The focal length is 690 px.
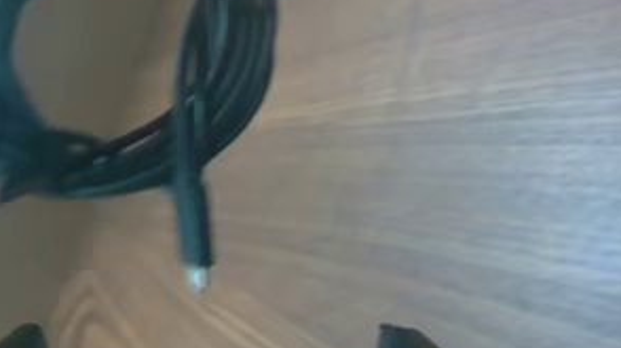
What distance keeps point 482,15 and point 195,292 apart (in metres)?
0.301

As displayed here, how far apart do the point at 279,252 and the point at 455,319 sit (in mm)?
160

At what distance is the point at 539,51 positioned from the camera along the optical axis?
0.969ft

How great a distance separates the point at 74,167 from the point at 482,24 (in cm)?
21.9

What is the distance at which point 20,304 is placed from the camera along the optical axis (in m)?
0.902

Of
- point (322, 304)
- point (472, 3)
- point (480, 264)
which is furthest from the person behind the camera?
point (322, 304)

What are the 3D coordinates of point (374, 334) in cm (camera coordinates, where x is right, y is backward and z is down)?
(2.8, -33.1, 7.3)

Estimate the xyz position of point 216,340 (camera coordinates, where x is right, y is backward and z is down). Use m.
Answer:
(-0.064, -0.465, 0.110)

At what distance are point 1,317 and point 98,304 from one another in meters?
0.247

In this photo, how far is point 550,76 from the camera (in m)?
0.287

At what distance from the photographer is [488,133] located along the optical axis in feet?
1.005

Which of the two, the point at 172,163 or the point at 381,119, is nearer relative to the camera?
the point at 172,163

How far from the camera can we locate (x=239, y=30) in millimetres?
182

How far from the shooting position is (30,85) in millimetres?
893

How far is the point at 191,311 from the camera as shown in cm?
51.9

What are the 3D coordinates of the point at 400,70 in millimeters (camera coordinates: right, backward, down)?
(48, -377, -57)

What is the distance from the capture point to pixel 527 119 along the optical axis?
0.290 metres

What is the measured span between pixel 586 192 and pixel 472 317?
66mm

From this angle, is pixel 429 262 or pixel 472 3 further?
pixel 472 3

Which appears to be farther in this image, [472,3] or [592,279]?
[472,3]

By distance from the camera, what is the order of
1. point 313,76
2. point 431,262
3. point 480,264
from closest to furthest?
point 480,264
point 431,262
point 313,76

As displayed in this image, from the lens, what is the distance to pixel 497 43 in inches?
12.51
